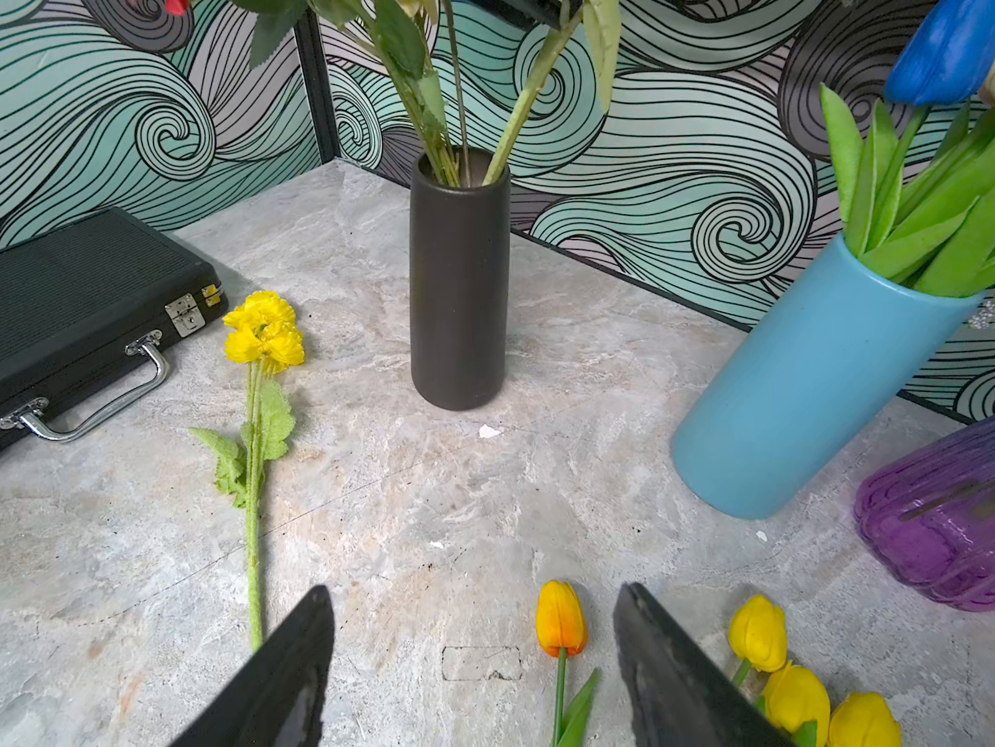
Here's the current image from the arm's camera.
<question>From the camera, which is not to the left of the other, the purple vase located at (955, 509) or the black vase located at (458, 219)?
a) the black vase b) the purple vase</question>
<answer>b</answer>
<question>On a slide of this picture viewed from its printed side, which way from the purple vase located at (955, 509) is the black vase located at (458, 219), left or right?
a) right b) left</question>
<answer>b</answer>
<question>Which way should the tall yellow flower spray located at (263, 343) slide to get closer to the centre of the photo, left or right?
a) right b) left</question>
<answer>a</answer>
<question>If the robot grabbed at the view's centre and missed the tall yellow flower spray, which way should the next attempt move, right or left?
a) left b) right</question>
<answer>a</answer>
